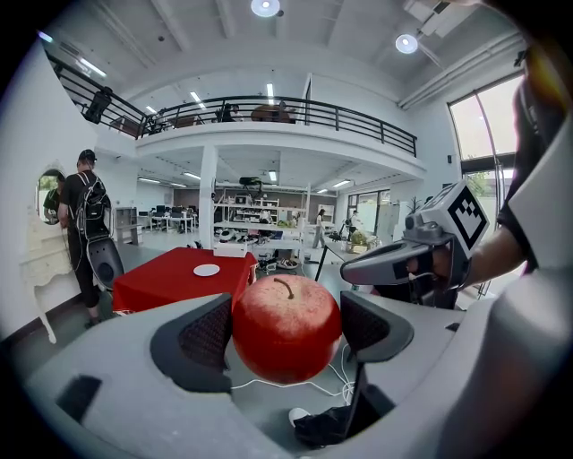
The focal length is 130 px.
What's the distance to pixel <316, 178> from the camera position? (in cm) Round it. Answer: about 567 centimeters
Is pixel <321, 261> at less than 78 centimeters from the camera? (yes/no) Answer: no
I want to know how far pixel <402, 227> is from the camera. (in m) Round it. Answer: about 3.25 meters
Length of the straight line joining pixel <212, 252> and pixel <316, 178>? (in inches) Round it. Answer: about 218 inches
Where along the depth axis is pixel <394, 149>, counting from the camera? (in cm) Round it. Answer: about 246 centimeters
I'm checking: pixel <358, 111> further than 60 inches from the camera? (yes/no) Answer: yes
